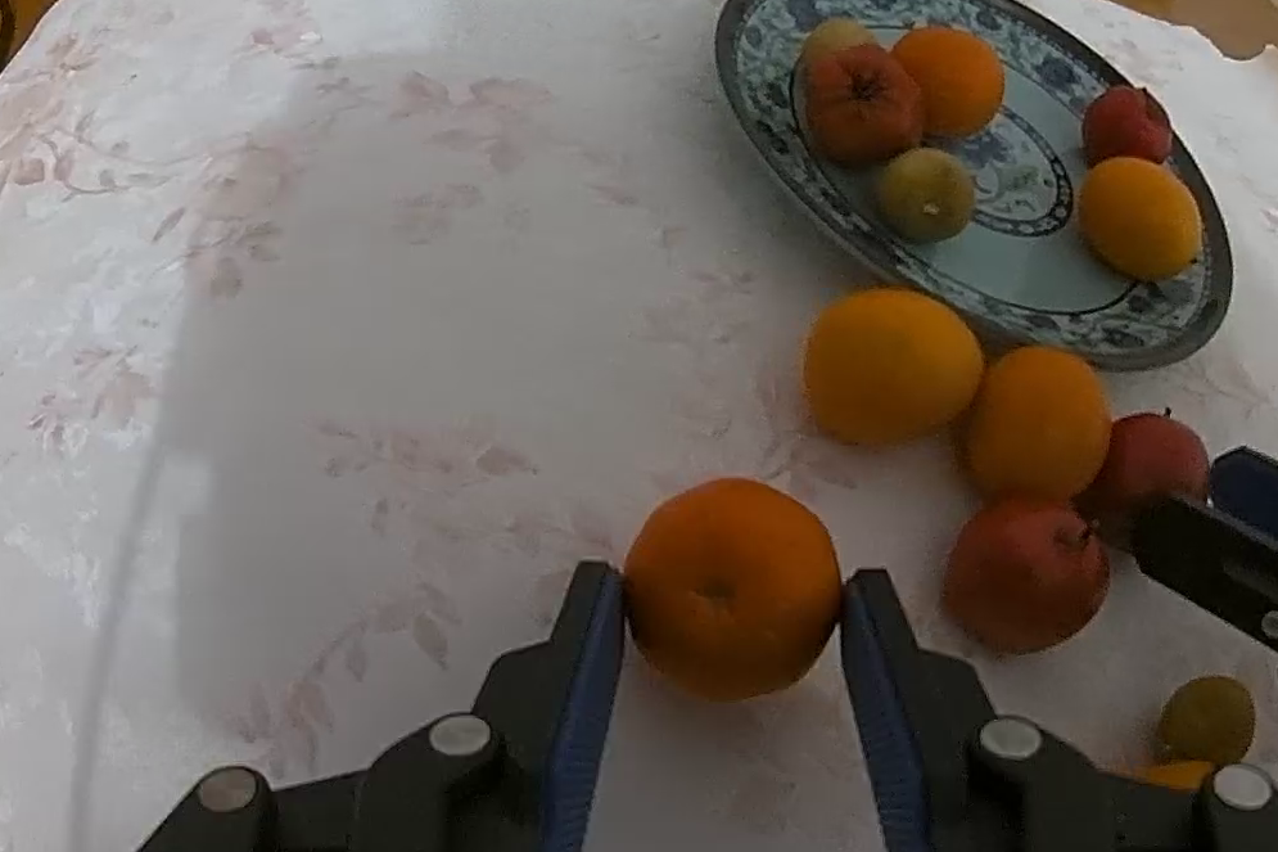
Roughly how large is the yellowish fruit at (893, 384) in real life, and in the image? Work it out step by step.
Actual size ≈ 3.0 cm
Endpoints: (893, 289), (893, 442)
Size in the image = 442 - 289 = 153 px
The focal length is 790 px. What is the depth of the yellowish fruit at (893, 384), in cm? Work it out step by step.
Depth = focal length × actual size / size in the image = 790 × 3.0 / 153 = 15.5 cm
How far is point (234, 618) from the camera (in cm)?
11.4
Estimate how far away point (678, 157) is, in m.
0.198
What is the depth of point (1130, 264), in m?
0.202
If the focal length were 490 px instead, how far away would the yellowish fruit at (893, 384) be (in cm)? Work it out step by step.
Depth = focal length × actual size / size in the image = 490 × 3.0 / 153 = 9.6 cm
